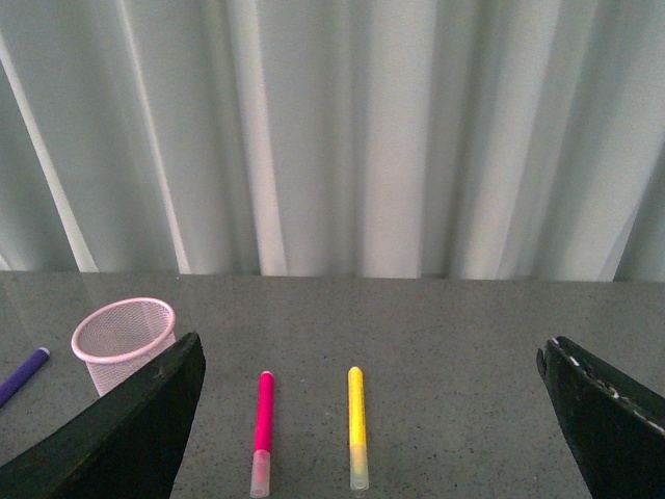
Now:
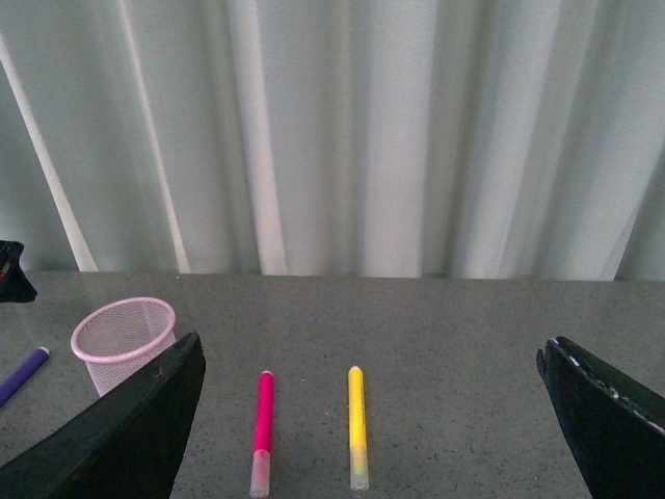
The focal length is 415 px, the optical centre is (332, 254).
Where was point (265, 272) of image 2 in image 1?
[265, 273]
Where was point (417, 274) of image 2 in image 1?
[416, 275]
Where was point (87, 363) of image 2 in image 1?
[88, 363]
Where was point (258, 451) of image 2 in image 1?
[258, 451]
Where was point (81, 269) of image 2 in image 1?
[81, 270]
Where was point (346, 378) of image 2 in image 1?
[346, 379]
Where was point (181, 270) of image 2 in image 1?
[181, 271]
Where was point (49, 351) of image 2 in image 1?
[49, 352]
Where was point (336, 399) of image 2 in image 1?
[336, 400]
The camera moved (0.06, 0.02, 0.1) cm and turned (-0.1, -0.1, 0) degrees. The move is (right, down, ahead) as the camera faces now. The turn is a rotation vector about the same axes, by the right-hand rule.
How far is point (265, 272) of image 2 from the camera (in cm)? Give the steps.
Same point in image 1: (265, 273)
Lens distortion: small
With the camera's turn undone = (265, 273) rotated by (0.1, 0.1, 0) degrees = (266, 272)
Parallax in x = 266 - 265 = 1 px, too small to triangulate
Estimated depth ≈ 67.4 cm
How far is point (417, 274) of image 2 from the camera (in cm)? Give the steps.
Same point in image 1: (416, 275)
Lens distortion: small
With the camera's turn undone = (416, 275) rotated by (0.1, 0.1, 0) degrees = (417, 274)
Parallax in x = 417 - 417 = 0 px, too small to triangulate
Estimated depth ≈ 66.8 cm
